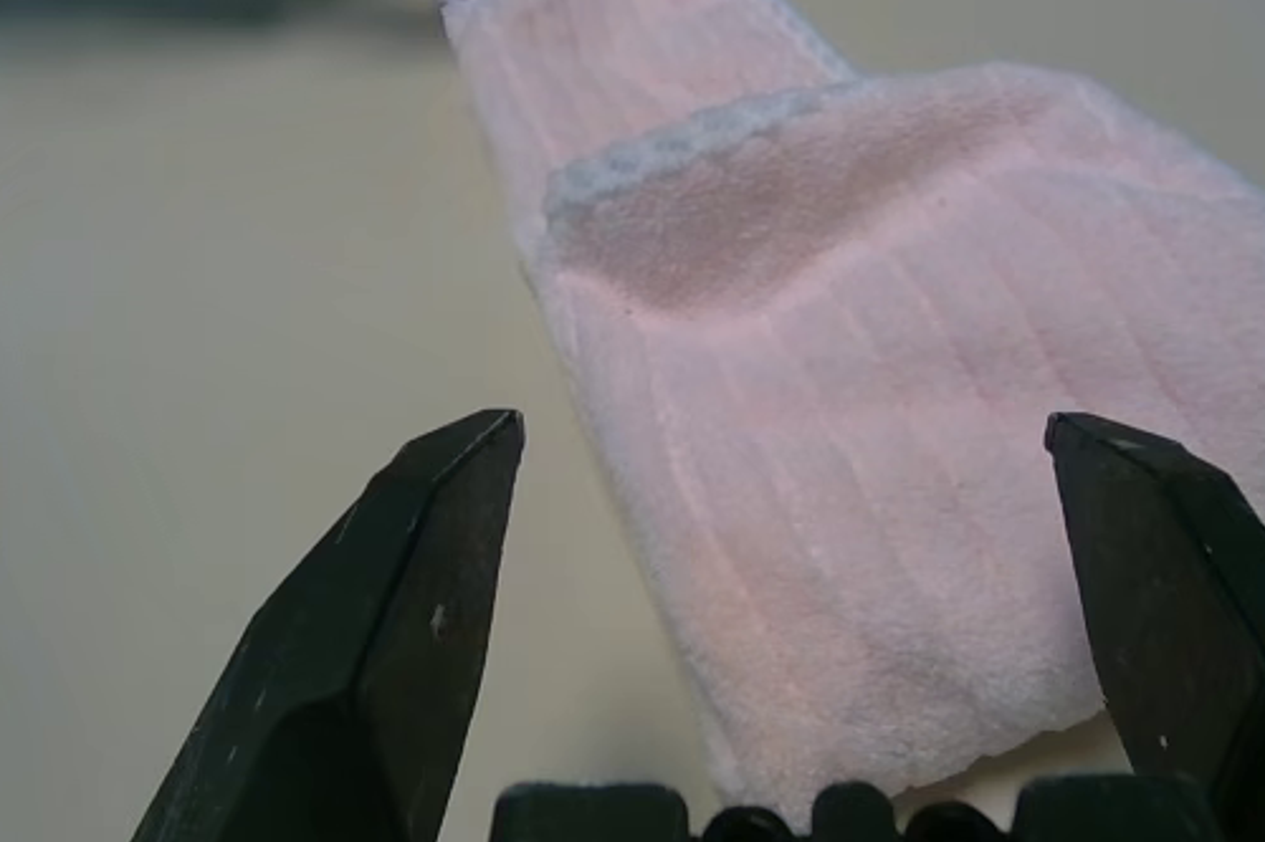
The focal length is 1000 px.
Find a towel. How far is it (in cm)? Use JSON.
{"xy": [838, 590], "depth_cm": 16.7}
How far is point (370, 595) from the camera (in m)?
0.084
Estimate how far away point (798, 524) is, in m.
0.174
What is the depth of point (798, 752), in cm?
15.4
